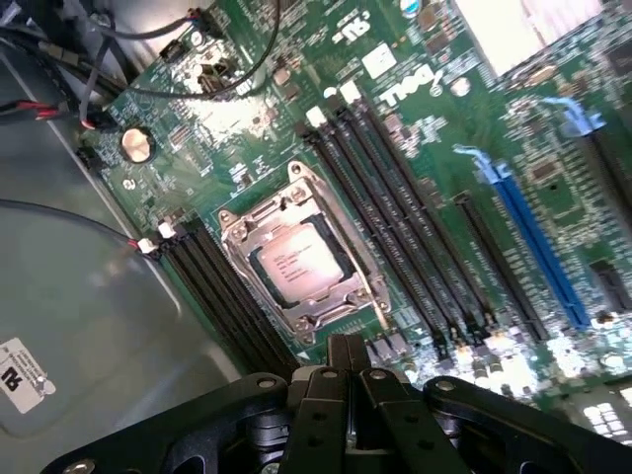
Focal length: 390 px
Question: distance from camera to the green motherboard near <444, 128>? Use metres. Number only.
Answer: 0.195

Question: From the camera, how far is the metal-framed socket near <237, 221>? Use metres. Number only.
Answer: 0.238

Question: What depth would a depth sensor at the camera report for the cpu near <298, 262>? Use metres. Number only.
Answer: 0.230

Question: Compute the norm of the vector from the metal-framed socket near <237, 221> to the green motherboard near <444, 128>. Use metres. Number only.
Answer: 0.129

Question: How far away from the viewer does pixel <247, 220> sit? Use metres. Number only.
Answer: 0.234

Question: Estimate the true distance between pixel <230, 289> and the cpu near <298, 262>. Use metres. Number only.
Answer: 0.056

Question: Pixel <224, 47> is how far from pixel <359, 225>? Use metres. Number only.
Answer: 0.123

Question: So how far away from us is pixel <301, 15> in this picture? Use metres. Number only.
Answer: 0.196

